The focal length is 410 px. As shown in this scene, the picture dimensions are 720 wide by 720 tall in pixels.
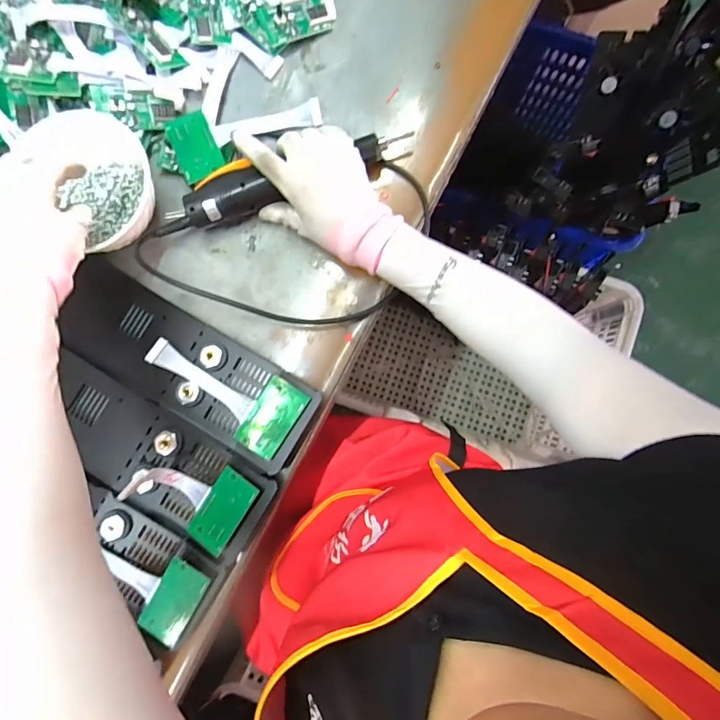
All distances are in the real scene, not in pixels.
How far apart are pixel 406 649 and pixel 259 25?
1.973 ft

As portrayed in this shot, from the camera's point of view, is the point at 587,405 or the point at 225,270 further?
the point at 225,270

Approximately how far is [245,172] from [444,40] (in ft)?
0.902

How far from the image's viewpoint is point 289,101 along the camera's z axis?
46.7 cm

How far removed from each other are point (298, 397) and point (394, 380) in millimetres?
261

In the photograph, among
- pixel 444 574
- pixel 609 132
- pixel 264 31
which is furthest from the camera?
pixel 609 132

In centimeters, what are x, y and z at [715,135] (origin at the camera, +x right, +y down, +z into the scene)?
(68.3, -43.1, 78.9)

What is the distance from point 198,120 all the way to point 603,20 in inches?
40.44

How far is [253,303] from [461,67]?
35.1cm

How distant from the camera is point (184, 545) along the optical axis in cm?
41.1

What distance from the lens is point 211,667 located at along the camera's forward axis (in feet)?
2.131

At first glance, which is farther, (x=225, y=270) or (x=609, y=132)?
(x=609, y=132)

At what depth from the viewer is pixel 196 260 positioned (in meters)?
0.454

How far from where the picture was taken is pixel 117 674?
0.722 feet

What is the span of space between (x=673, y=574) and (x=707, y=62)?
1.044 metres

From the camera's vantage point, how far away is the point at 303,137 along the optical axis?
15.97 inches

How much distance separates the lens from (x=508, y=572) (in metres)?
0.231

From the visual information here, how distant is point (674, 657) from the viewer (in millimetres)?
164

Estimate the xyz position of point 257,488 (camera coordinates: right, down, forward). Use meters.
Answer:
(-0.102, 0.128, 0.408)

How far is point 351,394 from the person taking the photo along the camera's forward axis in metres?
0.669

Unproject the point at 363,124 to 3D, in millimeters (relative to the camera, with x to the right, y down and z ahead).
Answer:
(4, -265, 463)

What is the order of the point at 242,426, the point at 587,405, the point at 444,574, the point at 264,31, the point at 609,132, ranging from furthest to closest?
the point at 609,132 > the point at 264,31 > the point at 242,426 > the point at 587,405 > the point at 444,574

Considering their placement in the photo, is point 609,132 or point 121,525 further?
point 609,132
